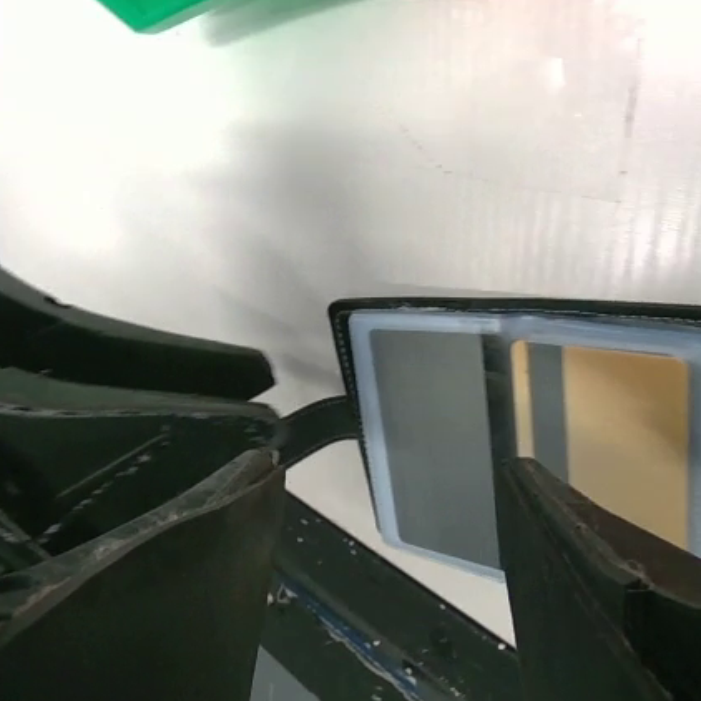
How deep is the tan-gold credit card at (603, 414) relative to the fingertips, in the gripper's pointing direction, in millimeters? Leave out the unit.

26

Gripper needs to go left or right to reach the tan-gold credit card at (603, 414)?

right

